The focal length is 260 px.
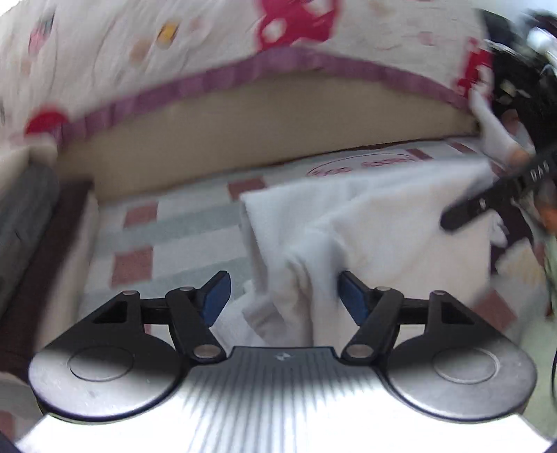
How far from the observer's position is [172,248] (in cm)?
34.1

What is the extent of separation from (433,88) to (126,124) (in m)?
0.708

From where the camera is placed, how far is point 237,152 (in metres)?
0.519

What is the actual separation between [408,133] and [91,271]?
756mm

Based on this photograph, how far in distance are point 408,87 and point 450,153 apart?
0.220 meters

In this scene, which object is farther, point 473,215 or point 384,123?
point 384,123

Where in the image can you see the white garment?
[366,223]

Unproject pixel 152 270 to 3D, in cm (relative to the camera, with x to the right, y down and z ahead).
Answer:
(-17.1, 6.8, 30.7)

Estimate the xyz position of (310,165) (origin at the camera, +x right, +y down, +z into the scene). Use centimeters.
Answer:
(5.7, -10.8, 51.5)

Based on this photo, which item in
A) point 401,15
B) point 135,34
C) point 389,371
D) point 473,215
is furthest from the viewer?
point 401,15

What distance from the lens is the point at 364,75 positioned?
1.573ft

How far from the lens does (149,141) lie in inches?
17.61

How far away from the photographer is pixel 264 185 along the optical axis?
0.460 meters

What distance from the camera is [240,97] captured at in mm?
454

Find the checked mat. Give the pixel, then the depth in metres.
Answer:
(181, 223), 0.383 metres

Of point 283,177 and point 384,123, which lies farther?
point 384,123

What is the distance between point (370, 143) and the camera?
0.597 m

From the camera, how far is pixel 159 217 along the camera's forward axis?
39.8 cm

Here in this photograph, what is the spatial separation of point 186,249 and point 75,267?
0.182 m
